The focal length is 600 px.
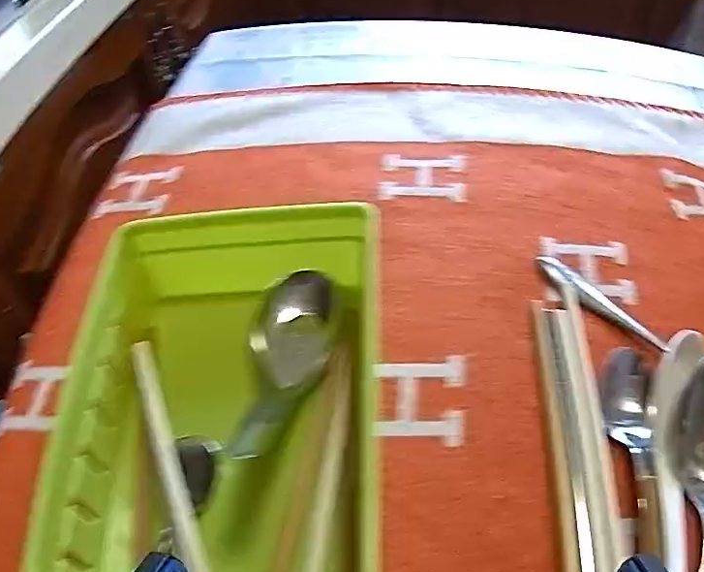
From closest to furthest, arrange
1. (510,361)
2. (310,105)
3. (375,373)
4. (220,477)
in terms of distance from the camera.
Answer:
1. (375,373)
2. (220,477)
3. (510,361)
4. (310,105)

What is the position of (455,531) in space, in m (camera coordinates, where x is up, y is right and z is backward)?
(-0.090, 0.038, -0.204)

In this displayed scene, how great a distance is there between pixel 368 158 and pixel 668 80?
289mm

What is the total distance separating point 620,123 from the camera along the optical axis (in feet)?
1.253

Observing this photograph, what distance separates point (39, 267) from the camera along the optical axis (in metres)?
0.393

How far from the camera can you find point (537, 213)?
319mm

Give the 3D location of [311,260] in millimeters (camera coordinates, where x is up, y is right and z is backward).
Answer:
(12, -19, -273)

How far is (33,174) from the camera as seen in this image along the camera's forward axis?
1.241ft

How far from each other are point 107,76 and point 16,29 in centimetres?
11.5

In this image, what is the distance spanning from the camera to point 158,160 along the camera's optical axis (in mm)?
377

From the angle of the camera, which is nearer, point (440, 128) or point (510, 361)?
point (510, 361)

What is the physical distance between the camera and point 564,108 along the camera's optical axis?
0.395m

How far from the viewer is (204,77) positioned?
1.523 ft

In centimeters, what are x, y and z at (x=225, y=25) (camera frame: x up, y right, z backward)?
(37.3, -18.0, -77.6)

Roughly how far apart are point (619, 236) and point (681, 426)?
13.1 cm

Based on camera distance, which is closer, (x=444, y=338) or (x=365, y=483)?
(x=365, y=483)

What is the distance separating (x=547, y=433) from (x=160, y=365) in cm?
17.3

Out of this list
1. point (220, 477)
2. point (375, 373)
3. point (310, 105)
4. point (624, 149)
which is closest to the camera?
point (375, 373)

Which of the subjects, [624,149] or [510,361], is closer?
[510,361]

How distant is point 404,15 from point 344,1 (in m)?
0.102

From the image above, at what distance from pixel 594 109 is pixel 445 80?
0.110m

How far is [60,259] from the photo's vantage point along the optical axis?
0.422 meters

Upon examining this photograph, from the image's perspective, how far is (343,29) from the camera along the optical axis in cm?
51.1
